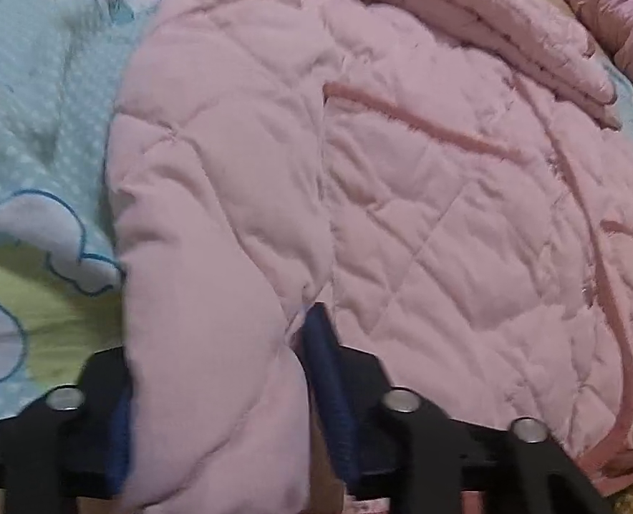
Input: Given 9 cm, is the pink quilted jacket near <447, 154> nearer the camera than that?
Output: No
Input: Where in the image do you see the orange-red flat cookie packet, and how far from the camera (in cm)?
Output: I don't see the orange-red flat cookie packet anywhere in the frame.
